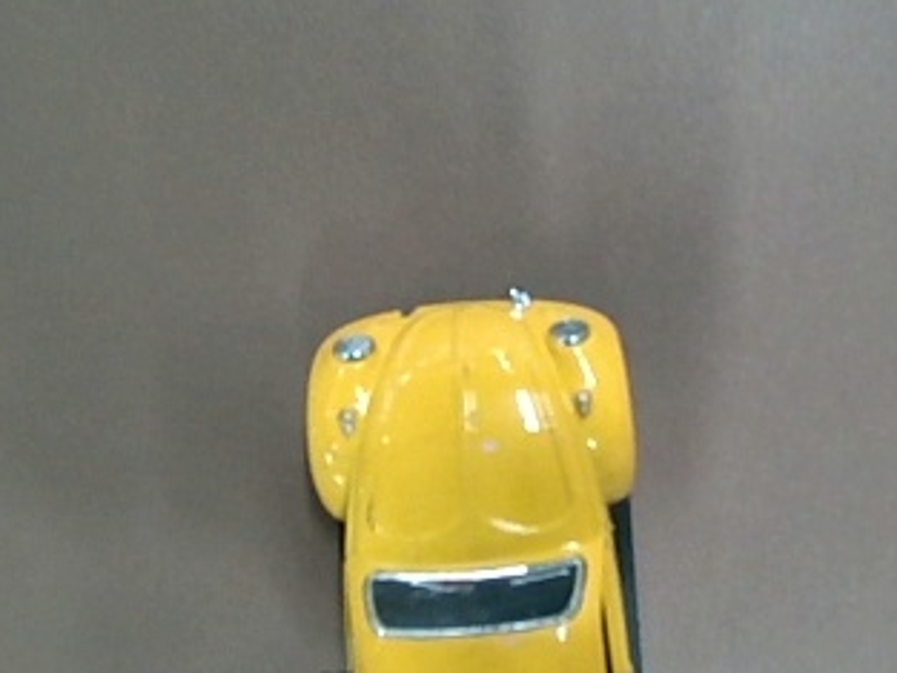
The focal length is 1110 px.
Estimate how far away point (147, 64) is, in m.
0.17
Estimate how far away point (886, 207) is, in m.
0.18
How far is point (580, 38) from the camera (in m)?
0.17
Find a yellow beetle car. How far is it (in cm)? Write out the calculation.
Pixel: (468, 422)
Edges: (351, 654), (635, 617)
Span in the image = √((635 - 351)² + (654 - 617)²) = 286 px
True span ≈ 3.9 cm
Distance from the camera = focal length × true span / span in the image = 1110 × 3.9 / 286 = 15.1 cm
